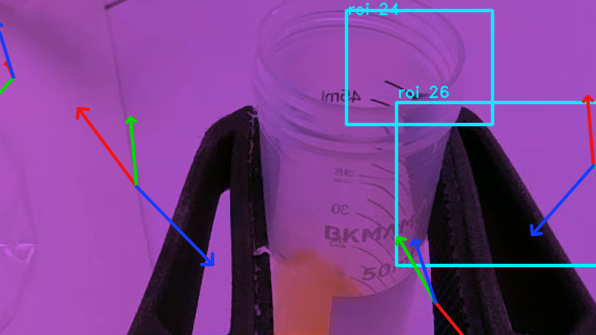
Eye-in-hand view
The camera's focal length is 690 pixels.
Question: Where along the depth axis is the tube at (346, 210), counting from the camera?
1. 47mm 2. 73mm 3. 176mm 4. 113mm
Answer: 4. 113mm

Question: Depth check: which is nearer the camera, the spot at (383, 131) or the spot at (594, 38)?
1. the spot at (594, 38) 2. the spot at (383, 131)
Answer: 2. the spot at (383, 131)

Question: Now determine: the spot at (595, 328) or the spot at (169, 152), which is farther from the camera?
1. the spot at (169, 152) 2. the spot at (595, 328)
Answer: 1. the spot at (169, 152)

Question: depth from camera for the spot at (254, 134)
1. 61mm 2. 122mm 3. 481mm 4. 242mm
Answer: 2. 122mm

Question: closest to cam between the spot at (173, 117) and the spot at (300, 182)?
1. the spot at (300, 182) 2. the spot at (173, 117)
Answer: 1. the spot at (300, 182)

